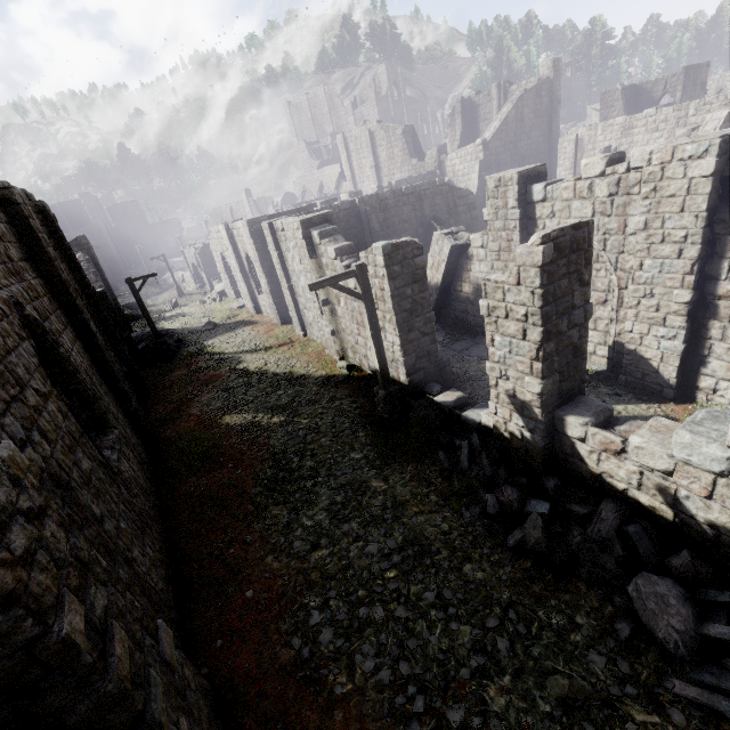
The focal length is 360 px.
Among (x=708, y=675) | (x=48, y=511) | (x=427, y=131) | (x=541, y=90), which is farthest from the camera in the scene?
(x=427, y=131)

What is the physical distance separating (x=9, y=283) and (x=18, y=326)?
158 centimetres

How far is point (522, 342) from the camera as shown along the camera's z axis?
6480mm

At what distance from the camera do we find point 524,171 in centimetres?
1084

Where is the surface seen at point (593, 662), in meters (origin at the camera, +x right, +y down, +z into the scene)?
(3.10, 4.03, 4.95)

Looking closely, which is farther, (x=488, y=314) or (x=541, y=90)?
(x=541, y=90)

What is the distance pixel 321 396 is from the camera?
13.4 meters

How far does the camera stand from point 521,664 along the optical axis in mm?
5078

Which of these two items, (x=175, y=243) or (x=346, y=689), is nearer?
(x=346, y=689)

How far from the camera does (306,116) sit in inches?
2680

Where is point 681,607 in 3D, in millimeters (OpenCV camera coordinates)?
(4343, 3326, 5008)

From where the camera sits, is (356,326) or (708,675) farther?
(356,326)

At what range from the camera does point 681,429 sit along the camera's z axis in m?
5.11

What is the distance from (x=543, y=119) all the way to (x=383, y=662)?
4029cm

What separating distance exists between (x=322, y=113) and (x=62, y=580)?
7929cm

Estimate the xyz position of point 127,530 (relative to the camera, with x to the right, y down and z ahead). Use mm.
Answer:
(-3955, 2760, 6070)

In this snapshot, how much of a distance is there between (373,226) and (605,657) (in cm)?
1880

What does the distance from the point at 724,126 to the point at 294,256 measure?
1958 cm

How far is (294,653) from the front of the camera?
5.76m

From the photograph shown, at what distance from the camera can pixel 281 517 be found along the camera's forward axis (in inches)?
331

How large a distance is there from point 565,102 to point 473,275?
71.5 meters

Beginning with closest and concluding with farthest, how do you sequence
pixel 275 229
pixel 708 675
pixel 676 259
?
pixel 708 675, pixel 676 259, pixel 275 229

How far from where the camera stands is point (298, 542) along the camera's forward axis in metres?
7.65
